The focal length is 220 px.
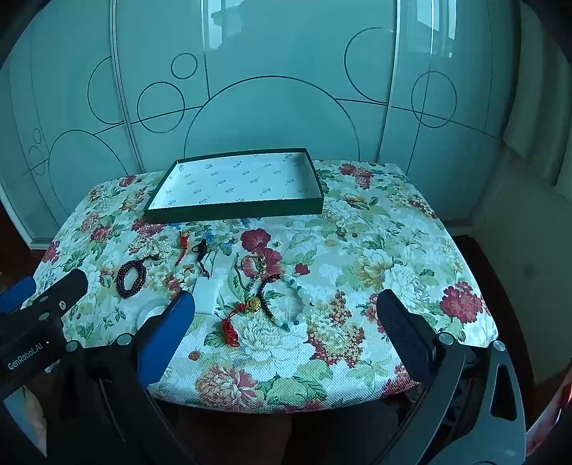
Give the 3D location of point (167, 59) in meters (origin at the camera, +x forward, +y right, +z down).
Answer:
(0.360, -0.292, -0.421)

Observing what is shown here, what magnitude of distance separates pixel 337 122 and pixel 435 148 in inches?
15.40

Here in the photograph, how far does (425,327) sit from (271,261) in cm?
25.8

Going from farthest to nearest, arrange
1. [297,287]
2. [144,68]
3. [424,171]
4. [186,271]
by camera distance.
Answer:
[424,171] > [144,68] > [186,271] > [297,287]

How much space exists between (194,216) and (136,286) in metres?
0.160

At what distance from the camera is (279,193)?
431mm

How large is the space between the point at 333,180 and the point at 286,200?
16.8 centimetres

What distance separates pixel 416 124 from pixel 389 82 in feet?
0.603

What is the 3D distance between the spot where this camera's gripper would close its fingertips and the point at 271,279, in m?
0.165

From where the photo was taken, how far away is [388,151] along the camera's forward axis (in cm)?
58.9

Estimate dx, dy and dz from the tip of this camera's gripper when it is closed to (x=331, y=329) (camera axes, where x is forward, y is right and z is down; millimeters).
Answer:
(110, 53, 81)

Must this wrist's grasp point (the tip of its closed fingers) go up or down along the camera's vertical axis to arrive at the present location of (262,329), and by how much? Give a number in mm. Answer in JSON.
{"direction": "down", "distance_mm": 79}

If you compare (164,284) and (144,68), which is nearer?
(164,284)

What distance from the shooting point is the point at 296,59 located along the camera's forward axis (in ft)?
1.317

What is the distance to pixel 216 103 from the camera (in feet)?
1.529

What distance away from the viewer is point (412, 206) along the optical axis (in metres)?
0.414

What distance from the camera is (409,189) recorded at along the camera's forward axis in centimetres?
45.9

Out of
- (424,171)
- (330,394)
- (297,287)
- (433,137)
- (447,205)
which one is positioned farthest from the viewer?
(447,205)

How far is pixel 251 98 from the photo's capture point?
0.466 m

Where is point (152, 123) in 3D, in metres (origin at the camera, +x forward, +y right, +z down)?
(0.474, -0.370, -0.295)

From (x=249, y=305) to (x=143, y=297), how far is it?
0.162 metres

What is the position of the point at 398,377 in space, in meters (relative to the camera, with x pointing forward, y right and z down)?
(0.188, 0.129, 0.169)

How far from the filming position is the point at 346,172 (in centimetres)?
50.6

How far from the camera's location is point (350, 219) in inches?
15.09

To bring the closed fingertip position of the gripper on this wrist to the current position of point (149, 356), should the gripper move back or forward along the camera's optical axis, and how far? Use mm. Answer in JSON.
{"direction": "back", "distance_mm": 69}

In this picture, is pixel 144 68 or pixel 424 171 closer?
pixel 144 68

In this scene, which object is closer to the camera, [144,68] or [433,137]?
[144,68]
